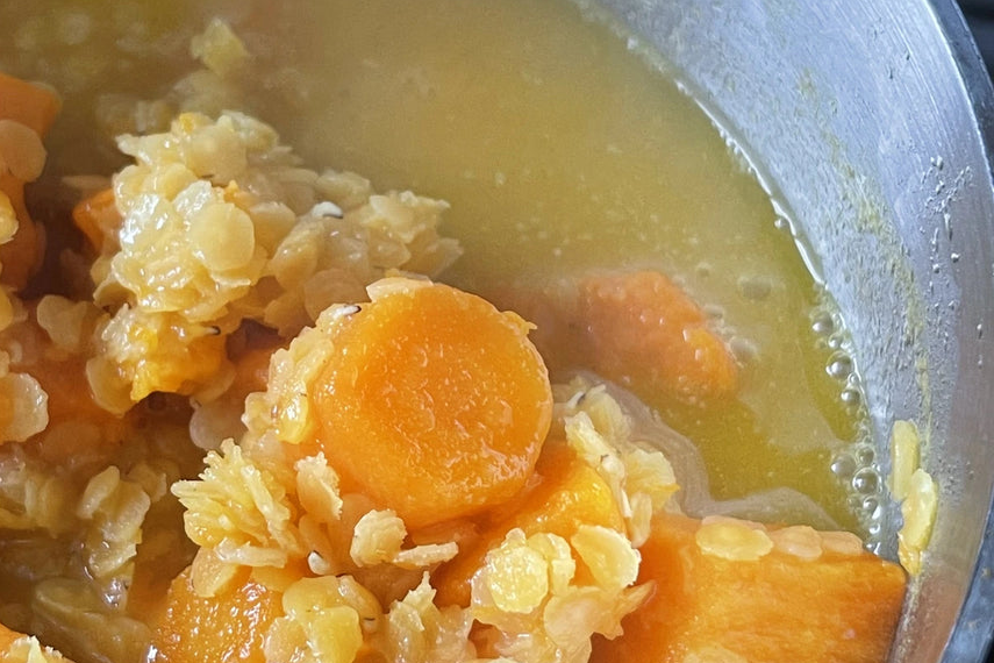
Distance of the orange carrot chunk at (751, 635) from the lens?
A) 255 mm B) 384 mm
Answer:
A
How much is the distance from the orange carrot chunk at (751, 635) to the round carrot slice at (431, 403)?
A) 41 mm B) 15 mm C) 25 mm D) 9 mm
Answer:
A
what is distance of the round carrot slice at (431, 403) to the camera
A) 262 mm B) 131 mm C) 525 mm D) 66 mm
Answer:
A
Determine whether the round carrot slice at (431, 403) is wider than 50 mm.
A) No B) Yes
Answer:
A
